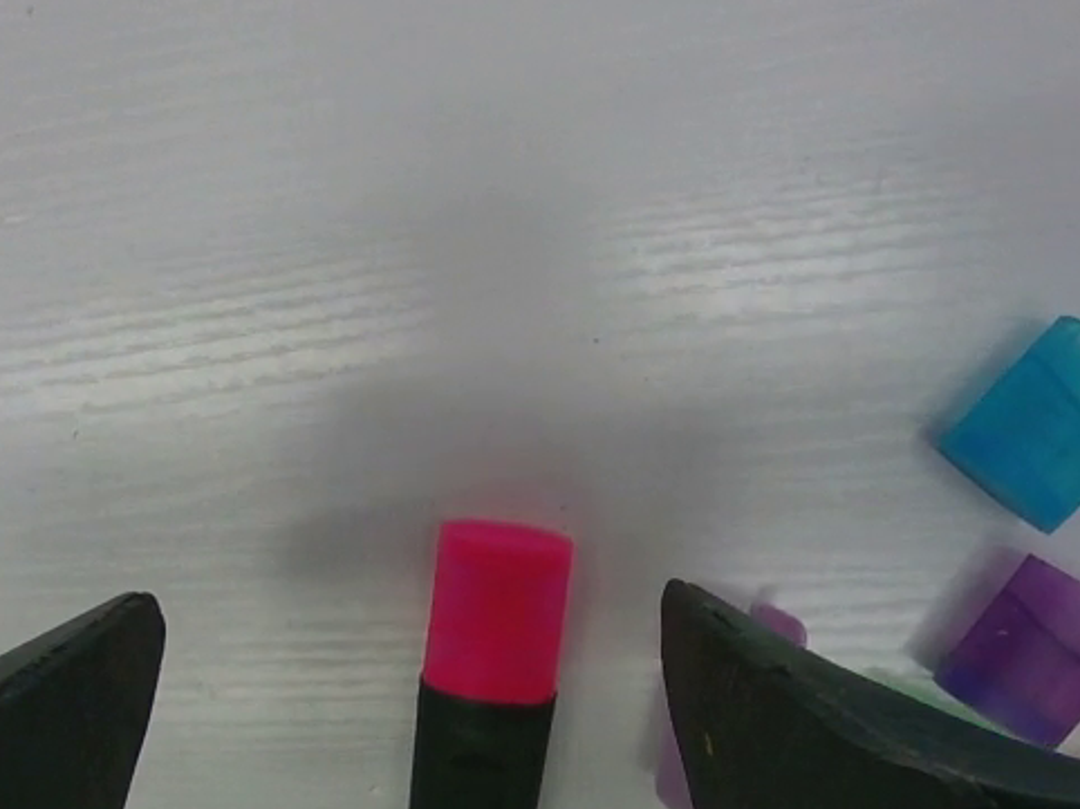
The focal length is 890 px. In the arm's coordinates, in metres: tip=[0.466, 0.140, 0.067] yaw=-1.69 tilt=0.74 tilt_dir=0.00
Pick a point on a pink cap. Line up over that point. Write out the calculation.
Pink cap: at (503, 577)
Going straight down, the gripper lands at: (426, 574)
Offset right in the image ≈ 0.015 m
Offset up in the image ≈ 0.001 m
Image right, in the arm's axes = (cos(yaw), sin(yaw)) = (cos(-1.69), sin(-1.69)) = (-0.119, -0.993)
Image up, in the arm's axes = (-sin(yaw), cos(yaw)) = (0.993, -0.119)
Move = offset right * image right + offset up * image up = 0.015 * (-0.119, -0.993) + 0.001 * (0.993, -0.119) = (-0.001, -0.015) m
Goal = tip + move = (0.466, 0.140) + (-0.001, -0.015) = (0.465, 0.125) m
Distance to move = sqrt((-0.001)^2 + (-0.015)^2) = 0.015 m
Lined up before moving (within 0.02 m)? 0.015 < 0.02, so yes
